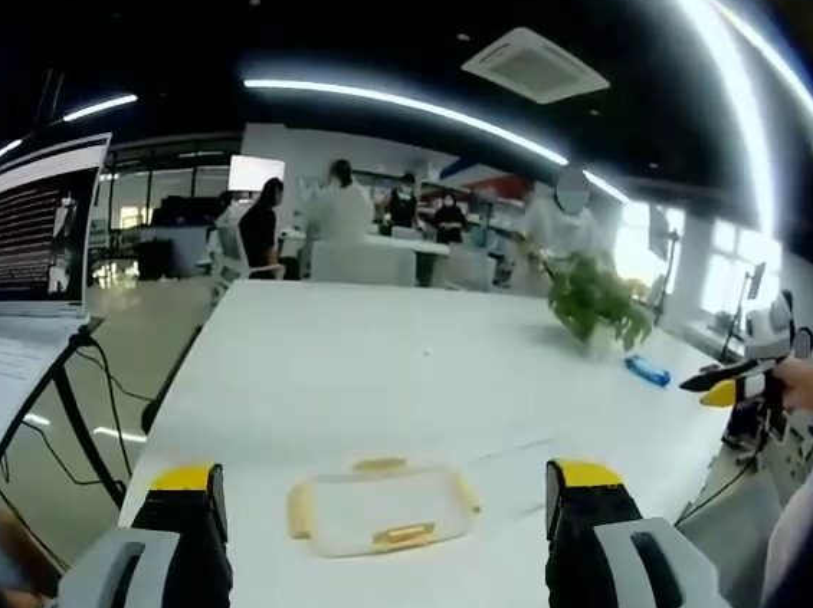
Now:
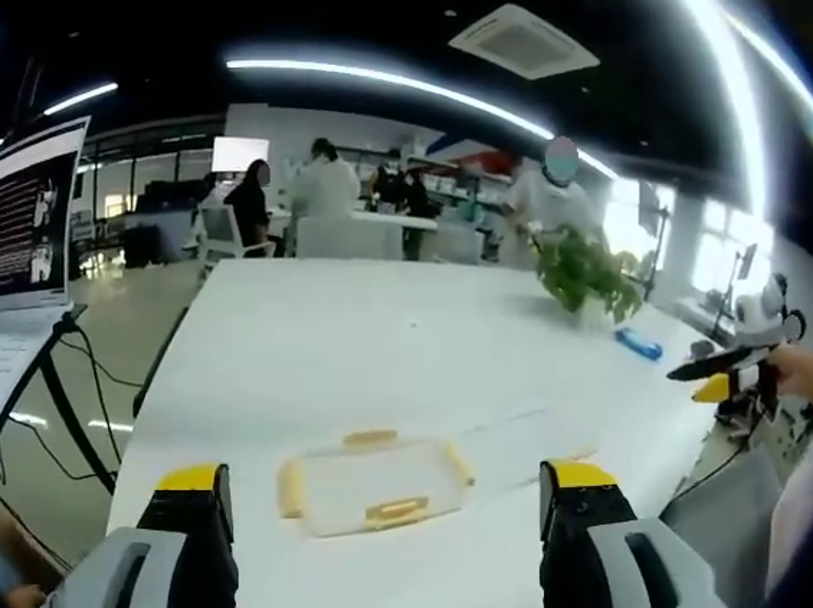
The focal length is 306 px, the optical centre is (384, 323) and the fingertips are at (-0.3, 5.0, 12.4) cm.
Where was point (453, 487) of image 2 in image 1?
[460, 514]
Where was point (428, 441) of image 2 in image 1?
[436, 469]
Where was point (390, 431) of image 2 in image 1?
[399, 459]
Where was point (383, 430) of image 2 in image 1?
[392, 458]
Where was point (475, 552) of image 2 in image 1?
[479, 576]
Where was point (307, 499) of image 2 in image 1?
[316, 521]
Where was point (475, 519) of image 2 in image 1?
[481, 545]
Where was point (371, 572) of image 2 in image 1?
[377, 593]
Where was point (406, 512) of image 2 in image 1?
[413, 536]
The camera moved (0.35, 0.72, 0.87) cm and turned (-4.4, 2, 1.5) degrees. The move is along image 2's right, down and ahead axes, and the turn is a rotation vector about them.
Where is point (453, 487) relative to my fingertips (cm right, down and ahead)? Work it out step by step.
In image 1: (460, 514)
Lens distortion: too large to triangulate
Depth ≈ 29.1 cm
Right of the camera ≈ 7.5 cm
Down from the camera ≈ 17.8 cm
From the fingertips = (right, down, depth) - fingertips = (7.5, 17.8, 29.1) - (-0.3, 5.0, 12.4) = (7.8, 12.8, 16.7) cm
Between the fingers? no
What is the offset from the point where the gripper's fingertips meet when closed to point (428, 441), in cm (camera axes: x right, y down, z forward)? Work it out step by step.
In image 1: (436, 469)
Lens distortion: small
Corrected for the turn = (436, 469) rotated by (4.4, -2, -1.5) degrees = (427, 439)
Parallax in y = 439 - 441 = -2 px, too small to triangulate
Depth ≈ 35.5 cm
Right of the camera ≈ 5.3 cm
Down from the camera ≈ 14.6 cm
From the fingertips = (right, down, depth) - fingertips = (5.3, 14.6, 35.5) - (-0.3, 5.0, 12.4) = (5.6, 9.6, 23.1) cm
Between the fingers? no
